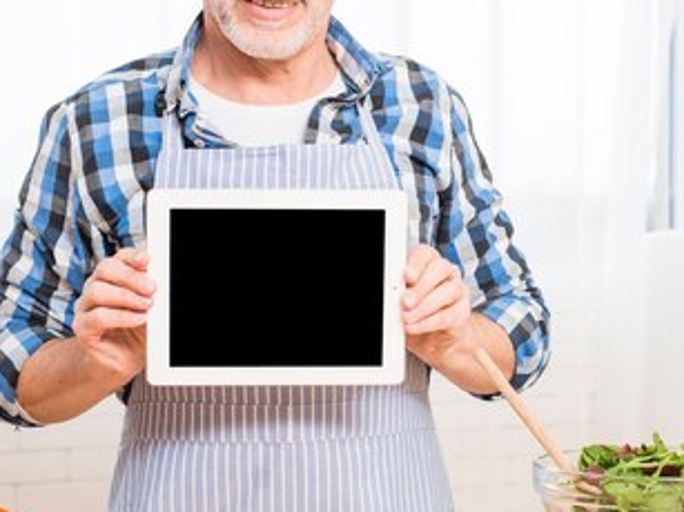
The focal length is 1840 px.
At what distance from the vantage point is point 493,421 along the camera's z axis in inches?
176

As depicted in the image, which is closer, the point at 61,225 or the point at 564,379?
the point at 61,225

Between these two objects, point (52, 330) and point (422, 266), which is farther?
point (52, 330)

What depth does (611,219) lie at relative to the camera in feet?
14.8

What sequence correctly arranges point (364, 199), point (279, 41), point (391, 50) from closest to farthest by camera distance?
point (364, 199) → point (279, 41) → point (391, 50)

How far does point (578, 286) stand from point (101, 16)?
1.35m

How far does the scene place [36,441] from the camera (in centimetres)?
403

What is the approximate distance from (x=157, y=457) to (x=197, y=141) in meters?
0.45

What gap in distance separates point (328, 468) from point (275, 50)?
59 centimetres

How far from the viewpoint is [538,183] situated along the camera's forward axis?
449 centimetres

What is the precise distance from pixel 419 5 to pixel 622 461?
244 centimetres

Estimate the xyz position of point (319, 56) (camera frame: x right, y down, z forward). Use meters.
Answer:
(-0.03, -0.30, 2.73)

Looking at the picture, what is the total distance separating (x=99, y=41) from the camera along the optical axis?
403cm

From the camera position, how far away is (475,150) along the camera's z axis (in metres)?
2.83

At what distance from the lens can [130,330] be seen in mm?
2333

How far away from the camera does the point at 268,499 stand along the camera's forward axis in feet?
8.39

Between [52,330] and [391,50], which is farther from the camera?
[391,50]

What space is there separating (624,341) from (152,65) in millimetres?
2035

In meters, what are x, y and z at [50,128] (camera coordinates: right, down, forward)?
(-0.43, -0.19, 2.72)

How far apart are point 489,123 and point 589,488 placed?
2.49 meters

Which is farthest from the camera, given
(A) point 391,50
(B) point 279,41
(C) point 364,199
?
(A) point 391,50

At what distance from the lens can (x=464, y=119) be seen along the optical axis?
284 centimetres

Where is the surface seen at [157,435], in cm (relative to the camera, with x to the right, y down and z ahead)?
(-26, 25, 256)
